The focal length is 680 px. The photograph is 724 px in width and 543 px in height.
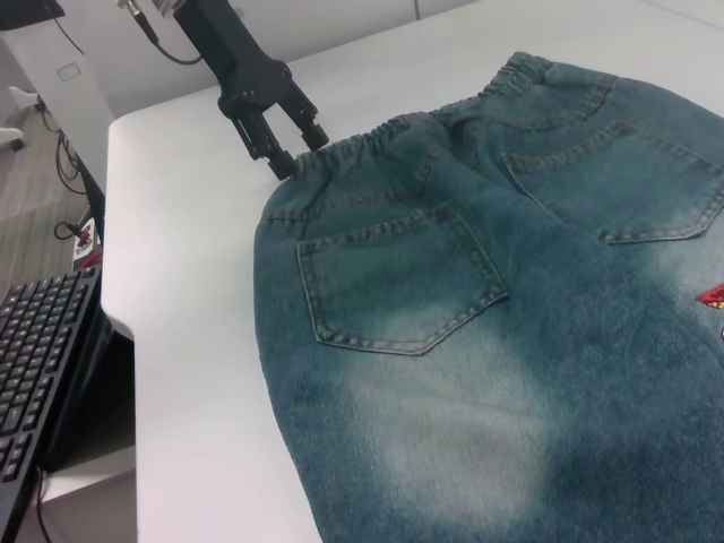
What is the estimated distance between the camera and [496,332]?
38.5cm

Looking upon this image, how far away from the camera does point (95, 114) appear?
1.49 metres

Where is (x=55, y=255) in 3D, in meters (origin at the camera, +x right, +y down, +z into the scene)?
(-0.953, -0.055, 2.103)

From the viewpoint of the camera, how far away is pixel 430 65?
730 mm

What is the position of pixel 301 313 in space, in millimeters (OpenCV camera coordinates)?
(-43, 26, 436)

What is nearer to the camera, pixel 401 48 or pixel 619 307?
pixel 619 307

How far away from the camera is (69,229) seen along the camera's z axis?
7.151ft

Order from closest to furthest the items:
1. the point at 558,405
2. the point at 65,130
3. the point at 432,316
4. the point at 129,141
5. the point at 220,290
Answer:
the point at 558,405 → the point at 432,316 → the point at 220,290 → the point at 129,141 → the point at 65,130

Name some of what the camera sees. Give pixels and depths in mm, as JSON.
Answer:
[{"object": "black keyboard", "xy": [40, 362], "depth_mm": 800}]

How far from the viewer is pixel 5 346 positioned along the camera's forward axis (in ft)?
2.77

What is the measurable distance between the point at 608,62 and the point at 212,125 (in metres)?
0.40

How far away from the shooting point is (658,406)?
31.7cm

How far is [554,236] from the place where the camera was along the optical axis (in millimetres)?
415

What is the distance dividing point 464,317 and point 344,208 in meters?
0.16

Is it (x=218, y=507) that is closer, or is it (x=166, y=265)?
(x=218, y=507)

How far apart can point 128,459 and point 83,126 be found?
1068mm

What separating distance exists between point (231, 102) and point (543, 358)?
12.13 inches

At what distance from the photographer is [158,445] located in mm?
380
